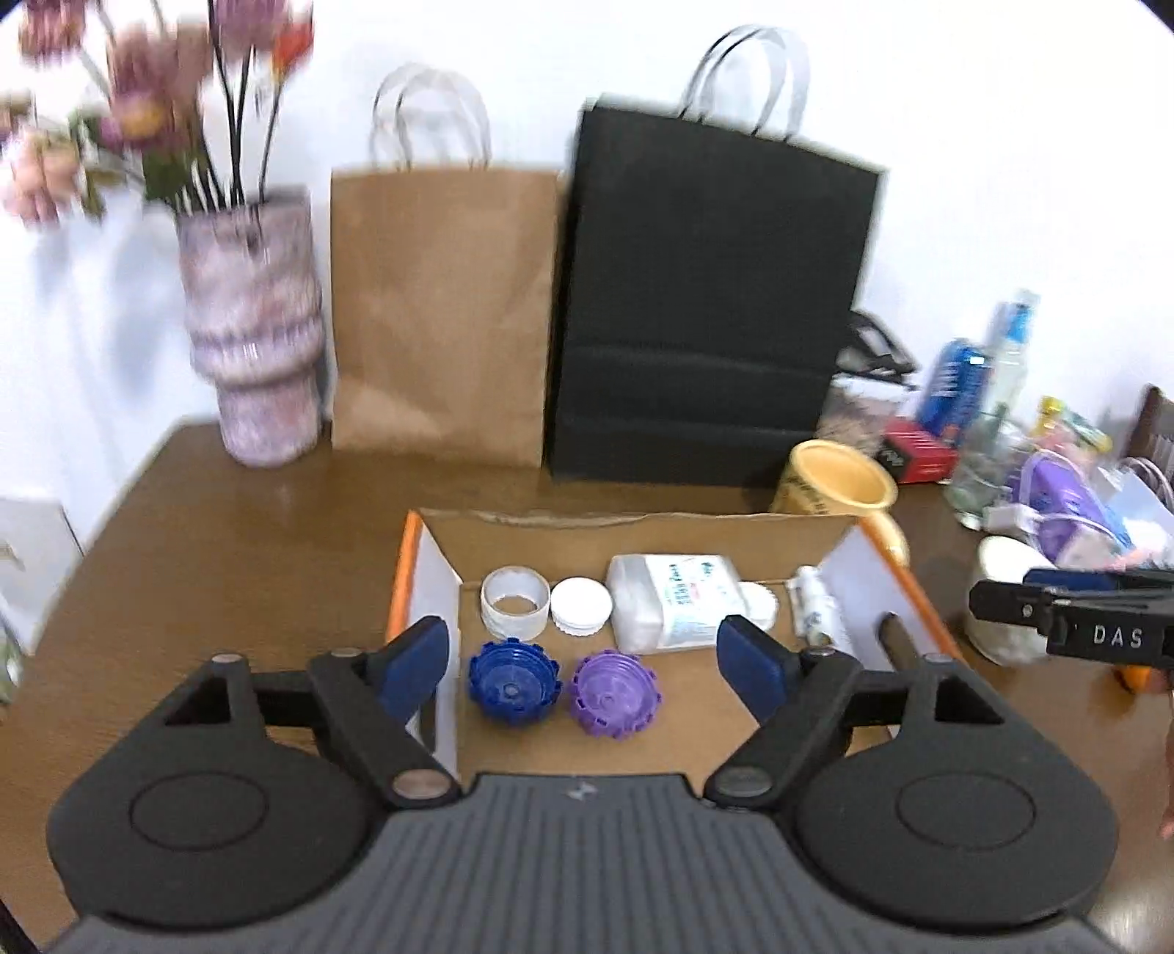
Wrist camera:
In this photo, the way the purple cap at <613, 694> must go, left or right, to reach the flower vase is left.
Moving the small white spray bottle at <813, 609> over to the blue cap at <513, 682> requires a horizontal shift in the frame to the left.
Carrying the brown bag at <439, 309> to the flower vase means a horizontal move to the left in the frame.
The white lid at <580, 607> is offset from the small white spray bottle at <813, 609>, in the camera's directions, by 17.0cm to the left, 1.0cm up and 1.2cm back.
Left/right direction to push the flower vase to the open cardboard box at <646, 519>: right.
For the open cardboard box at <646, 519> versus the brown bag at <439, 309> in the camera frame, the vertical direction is down.
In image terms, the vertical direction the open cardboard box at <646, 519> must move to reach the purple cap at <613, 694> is down.
